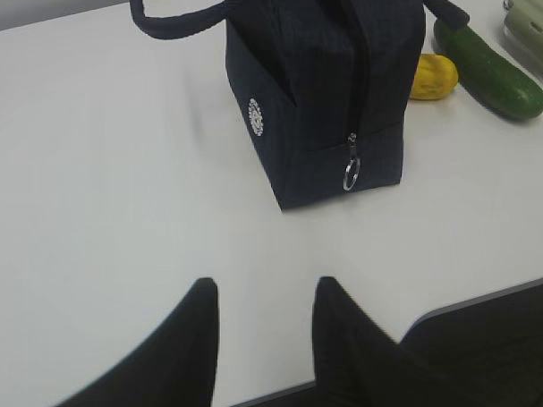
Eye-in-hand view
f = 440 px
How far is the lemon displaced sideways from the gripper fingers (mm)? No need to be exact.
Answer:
178 mm to the right
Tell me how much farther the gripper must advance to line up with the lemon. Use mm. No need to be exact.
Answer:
369 mm
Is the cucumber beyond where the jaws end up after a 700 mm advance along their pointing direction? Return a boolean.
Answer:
False
